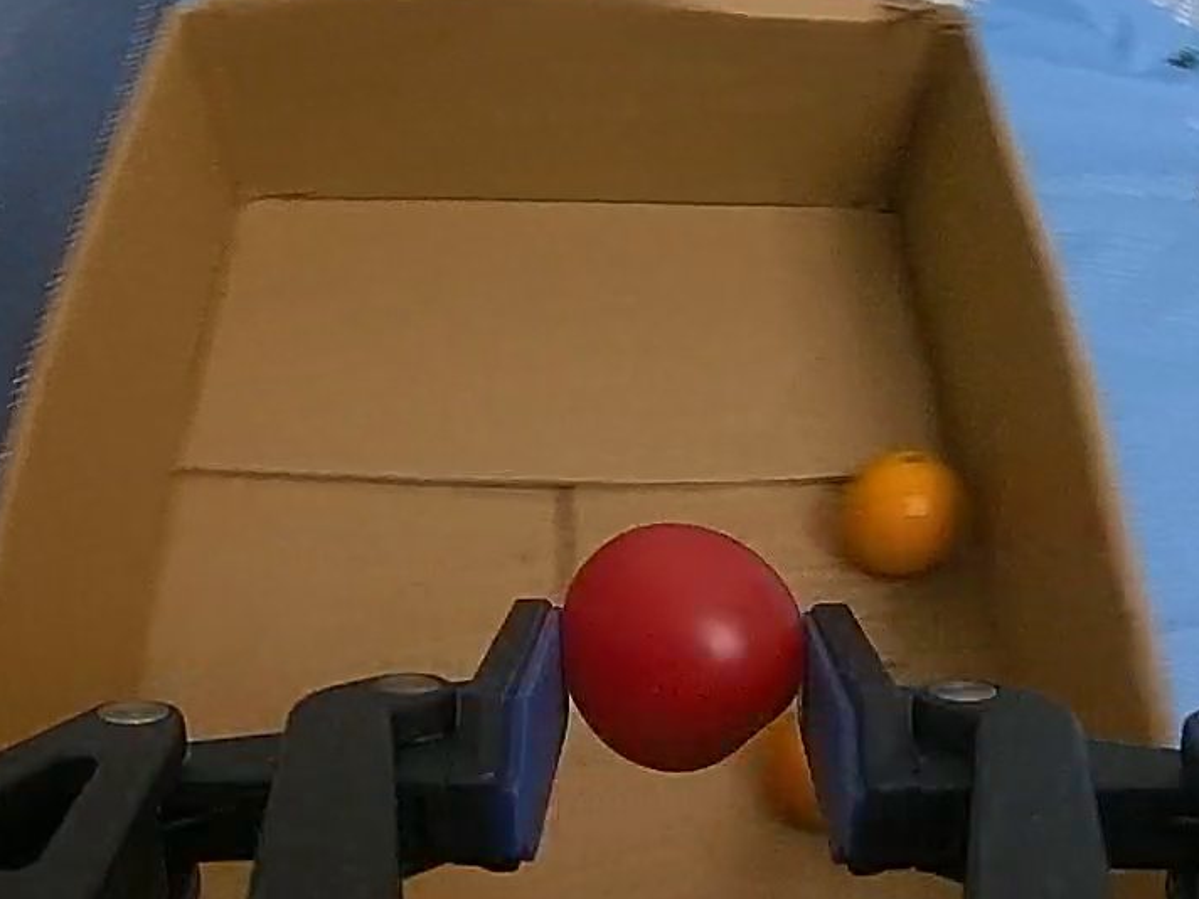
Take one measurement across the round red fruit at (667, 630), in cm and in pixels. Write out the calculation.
True size ≈ 2.7 cm
Edge pixels: (599, 549), (753, 734)
Apparent size = √((753 - 599)² + (734 - 549)²) = 241 px
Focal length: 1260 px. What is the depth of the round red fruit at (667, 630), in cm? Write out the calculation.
Depth = focal length · true size / apparent size = 1260 · 2.7 / 241 = 14.1 cm
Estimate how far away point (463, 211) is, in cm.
48.7
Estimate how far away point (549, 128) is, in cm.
46.6
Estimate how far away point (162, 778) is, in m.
0.087
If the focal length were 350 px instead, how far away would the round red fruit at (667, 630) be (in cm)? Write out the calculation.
Depth = focal length · true size / apparent size = 350 · 2.7 / 241 = 3.9 cm
